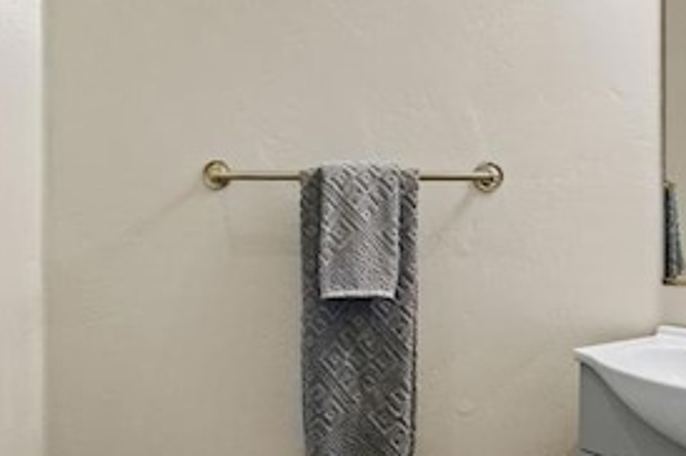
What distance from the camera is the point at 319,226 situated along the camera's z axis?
5.39ft

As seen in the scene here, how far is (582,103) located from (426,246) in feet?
1.55

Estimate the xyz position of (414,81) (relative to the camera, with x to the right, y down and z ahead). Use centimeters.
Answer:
(16, -33, 174)

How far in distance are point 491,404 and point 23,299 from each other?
3.59 ft

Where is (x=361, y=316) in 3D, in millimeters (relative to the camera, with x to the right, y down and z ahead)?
(36, 193, 1652)

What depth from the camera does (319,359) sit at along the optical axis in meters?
1.65

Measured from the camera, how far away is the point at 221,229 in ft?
5.73

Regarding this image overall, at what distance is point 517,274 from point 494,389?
10.6 inches

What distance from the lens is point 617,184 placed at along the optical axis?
1.76 metres

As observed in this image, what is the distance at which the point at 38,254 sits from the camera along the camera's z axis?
1.72 meters

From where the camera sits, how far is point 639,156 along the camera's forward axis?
5.77 feet

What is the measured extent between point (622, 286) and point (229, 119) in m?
0.97

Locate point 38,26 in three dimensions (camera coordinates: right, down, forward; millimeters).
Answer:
(-711, -469, 1705)

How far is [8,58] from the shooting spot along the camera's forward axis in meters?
1.63

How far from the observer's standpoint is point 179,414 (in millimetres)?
1753

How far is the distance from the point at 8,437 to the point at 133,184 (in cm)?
63

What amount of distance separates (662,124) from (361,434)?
0.96 m

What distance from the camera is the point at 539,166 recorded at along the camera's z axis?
1.75 m
